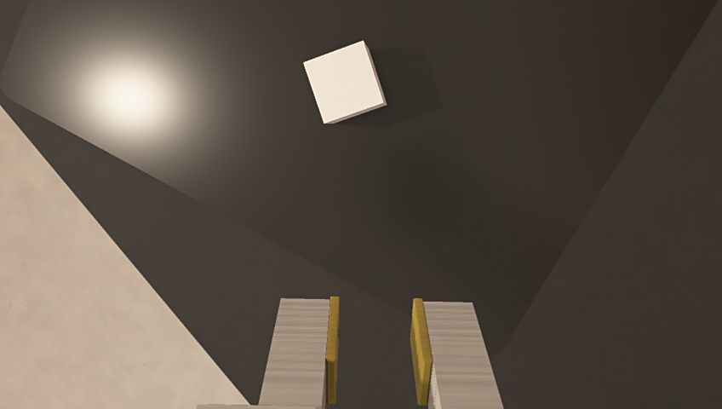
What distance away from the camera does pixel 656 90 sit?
0.354m

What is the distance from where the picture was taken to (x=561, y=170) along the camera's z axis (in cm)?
36.7

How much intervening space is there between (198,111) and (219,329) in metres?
0.161

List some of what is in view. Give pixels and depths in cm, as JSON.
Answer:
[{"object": "cube", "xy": [345, 83], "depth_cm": 33.5}]

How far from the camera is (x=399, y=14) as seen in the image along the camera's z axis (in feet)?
1.192

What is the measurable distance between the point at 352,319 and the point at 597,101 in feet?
0.734

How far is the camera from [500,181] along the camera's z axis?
373 mm

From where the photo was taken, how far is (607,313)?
1.242ft

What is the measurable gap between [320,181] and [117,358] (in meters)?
1.050

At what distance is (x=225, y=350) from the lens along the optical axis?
0.412 m

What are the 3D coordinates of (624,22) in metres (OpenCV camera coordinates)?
(0.168, -0.116, 0.350)

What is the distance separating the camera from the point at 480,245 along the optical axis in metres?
0.380

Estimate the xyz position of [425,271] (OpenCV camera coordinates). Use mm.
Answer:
(45, 47, 387)

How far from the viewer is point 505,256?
380 millimetres

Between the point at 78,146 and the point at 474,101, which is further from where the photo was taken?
the point at 78,146

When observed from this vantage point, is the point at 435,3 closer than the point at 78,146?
Yes

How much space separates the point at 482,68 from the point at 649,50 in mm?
105

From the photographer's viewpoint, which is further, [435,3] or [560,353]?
[560,353]
